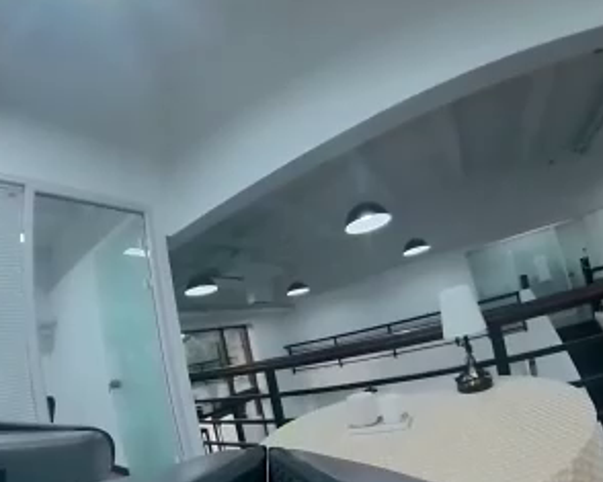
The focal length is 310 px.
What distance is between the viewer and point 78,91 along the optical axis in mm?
2042

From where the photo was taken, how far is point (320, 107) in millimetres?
1875

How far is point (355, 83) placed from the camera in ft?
5.842

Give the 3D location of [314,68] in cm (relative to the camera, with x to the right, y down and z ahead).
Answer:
(9.7, -112.1, 195.5)

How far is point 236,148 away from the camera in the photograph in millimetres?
2190

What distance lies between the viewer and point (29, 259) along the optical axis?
1442 millimetres

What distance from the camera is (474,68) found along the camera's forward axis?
1.441 m

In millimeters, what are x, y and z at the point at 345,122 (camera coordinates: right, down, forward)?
(253, -681, 1768)

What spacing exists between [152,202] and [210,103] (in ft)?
3.029

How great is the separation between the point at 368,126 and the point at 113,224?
6.318 ft

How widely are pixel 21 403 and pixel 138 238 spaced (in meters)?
1.454

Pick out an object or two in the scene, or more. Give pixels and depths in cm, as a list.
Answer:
- cups [368, 407]: 82.6 cm

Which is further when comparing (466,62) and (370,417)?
(466,62)

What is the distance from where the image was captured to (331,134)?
1.803m

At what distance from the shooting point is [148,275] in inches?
85.76

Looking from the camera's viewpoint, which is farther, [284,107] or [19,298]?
[284,107]

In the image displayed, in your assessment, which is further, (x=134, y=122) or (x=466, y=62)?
(x=134, y=122)

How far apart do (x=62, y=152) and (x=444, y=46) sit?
247.4 centimetres
